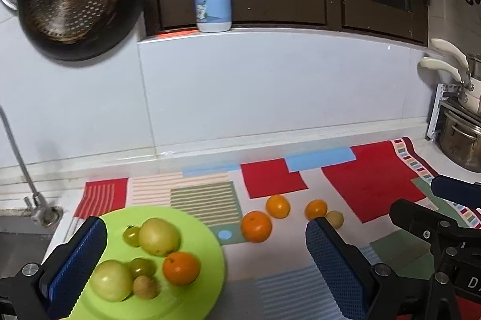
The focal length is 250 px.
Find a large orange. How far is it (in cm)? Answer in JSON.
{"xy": [256, 226], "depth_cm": 29.2}
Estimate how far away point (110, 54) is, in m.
0.353
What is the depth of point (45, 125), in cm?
39.2
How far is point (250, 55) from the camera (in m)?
0.379
